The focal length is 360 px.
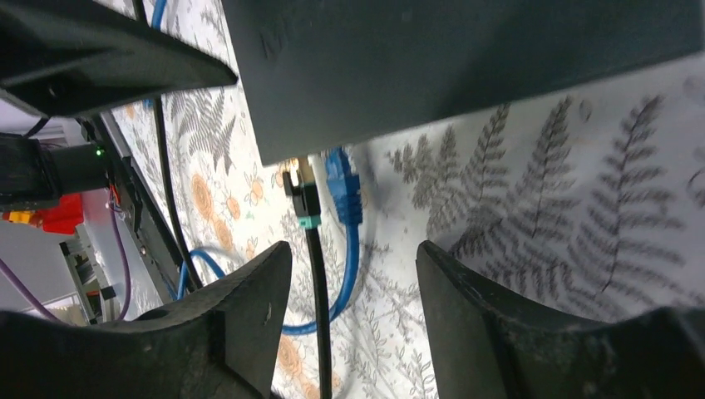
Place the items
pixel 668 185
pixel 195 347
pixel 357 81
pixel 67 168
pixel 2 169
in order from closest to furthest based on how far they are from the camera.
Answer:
pixel 195 347
pixel 668 185
pixel 357 81
pixel 2 169
pixel 67 168

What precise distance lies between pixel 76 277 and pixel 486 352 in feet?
8.566

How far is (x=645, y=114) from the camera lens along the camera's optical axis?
9.1 centimetres

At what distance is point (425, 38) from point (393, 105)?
2.1 cm

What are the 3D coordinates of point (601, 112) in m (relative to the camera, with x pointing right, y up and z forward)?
(0.067, 0.025, 0.097)

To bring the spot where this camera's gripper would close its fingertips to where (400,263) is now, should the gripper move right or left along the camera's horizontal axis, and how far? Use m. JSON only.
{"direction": "right", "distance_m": 0.021}

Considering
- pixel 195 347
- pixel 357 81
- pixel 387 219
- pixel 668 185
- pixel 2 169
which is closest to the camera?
pixel 195 347

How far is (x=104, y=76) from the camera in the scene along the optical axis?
5.48 inches

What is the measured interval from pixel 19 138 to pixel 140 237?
172 mm

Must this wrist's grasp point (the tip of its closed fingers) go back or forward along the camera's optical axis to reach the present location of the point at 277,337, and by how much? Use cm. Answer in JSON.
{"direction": "back", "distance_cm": 2.6}

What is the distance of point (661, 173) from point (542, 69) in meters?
0.044

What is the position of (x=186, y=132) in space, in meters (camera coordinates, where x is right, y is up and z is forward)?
(-0.141, 0.059, 0.298)

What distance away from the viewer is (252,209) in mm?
251

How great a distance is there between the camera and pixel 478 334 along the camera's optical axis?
75 mm

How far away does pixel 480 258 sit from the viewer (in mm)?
135

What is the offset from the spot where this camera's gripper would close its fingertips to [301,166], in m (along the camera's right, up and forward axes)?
(-0.025, 0.036, 0.022)

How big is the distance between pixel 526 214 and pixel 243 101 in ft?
0.587

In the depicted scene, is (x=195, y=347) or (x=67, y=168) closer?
(x=195, y=347)

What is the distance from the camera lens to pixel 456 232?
14.0 centimetres

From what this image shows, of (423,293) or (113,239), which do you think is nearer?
(423,293)

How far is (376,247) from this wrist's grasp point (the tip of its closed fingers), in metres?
0.026

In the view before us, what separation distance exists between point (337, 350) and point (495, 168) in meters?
0.154

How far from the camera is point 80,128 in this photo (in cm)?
55.2

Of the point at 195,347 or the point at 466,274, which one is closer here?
the point at 195,347

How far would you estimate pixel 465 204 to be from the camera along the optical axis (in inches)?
5.26

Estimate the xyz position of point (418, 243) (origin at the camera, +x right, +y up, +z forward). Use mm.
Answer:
(27, -17, 155)

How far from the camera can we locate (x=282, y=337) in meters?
0.270
